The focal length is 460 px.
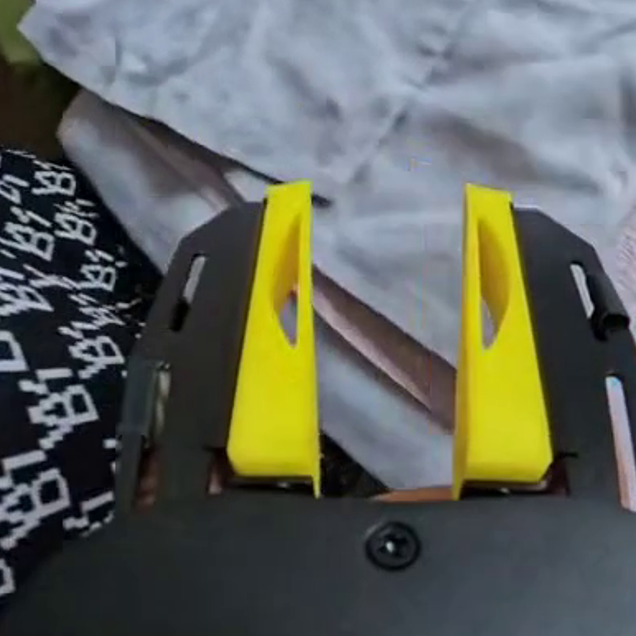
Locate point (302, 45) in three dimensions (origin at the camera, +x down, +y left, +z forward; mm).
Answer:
(-158, 13, 239)

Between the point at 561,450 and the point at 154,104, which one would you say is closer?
the point at 561,450

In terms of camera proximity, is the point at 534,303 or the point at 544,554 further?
the point at 534,303

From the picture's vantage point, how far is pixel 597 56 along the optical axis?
18.6 centimetres

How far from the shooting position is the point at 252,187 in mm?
260

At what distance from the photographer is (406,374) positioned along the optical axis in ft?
0.814

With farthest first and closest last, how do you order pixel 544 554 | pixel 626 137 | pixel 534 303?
pixel 626 137 → pixel 534 303 → pixel 544 554

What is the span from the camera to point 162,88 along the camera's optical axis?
0.892 ft

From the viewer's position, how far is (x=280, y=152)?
0.822 ft

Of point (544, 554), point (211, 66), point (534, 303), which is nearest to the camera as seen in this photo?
point (544, 554)

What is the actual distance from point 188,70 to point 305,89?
87 mm

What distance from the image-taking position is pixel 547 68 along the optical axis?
0.196 meters

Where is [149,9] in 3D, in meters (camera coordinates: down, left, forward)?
(-0.209, 0.130, 0.268)

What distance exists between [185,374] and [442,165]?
0.625ft

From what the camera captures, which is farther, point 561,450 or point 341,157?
point 341,157

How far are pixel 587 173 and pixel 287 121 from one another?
170 millimetres

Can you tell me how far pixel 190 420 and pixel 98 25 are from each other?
0.341 metres

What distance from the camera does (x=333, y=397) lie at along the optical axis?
0.266 m

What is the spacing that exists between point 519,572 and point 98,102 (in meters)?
0.363

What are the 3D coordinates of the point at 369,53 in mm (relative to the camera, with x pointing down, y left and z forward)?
(-146, -27, 226)

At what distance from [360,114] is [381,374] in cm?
14.3

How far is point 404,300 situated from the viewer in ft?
0.795

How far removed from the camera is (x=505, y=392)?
71 mm
